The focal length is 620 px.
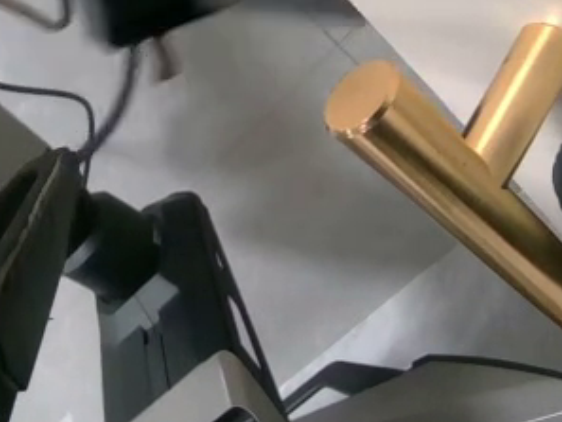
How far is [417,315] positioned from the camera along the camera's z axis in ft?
3.056

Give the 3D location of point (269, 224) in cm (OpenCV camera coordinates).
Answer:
(-1.4, 1.6, 82.0)

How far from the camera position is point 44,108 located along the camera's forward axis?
65.5 cm

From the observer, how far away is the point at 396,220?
33.72 inches

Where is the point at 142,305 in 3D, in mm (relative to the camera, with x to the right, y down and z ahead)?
(-114, 77, 515)

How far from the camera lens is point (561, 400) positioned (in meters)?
0.505

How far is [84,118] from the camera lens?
66.7 centimetres

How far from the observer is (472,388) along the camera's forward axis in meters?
0.564

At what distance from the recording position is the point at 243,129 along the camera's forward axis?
70.9 centimetres

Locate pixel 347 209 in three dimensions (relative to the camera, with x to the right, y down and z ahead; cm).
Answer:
(8.9, -0.4, 82.6)

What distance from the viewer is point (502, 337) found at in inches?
32.07

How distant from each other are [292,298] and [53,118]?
43.8 cm

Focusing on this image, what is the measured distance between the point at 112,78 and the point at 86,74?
1.08 inches

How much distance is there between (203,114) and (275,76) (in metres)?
0.091

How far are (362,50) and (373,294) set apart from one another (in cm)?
41.9

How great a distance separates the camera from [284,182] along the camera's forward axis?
2.544 ft
